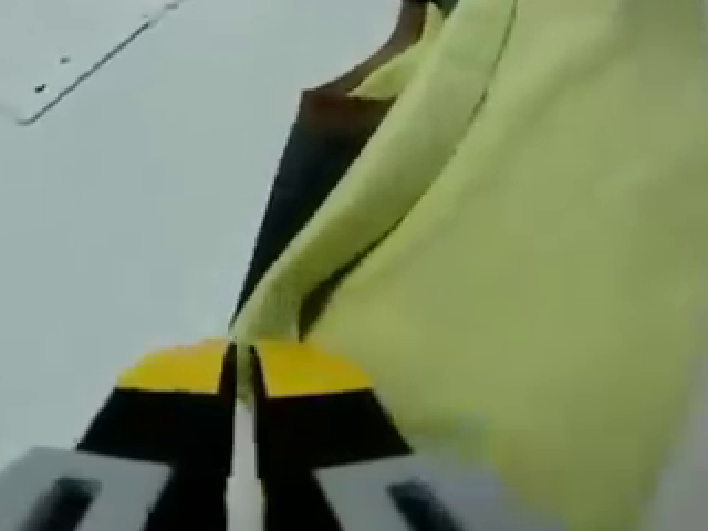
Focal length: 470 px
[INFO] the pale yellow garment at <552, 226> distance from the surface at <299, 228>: 10.5 cm.
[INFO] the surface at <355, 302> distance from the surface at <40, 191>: 19.5 cm.
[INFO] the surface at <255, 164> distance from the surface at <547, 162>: 13.9 cm.
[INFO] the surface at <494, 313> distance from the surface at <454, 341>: 1.8 cm.
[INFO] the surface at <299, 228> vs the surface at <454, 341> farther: The surface at <299, 228>.
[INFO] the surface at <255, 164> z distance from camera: 22.1 cm.
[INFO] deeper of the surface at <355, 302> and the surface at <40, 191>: The surface at <40, 191>.
